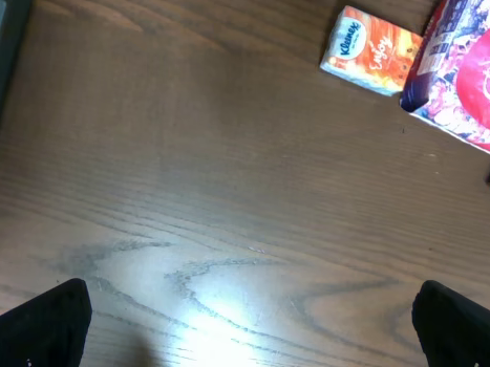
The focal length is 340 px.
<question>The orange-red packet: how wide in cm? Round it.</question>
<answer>7</answer>
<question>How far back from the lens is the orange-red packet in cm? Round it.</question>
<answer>29</answer>
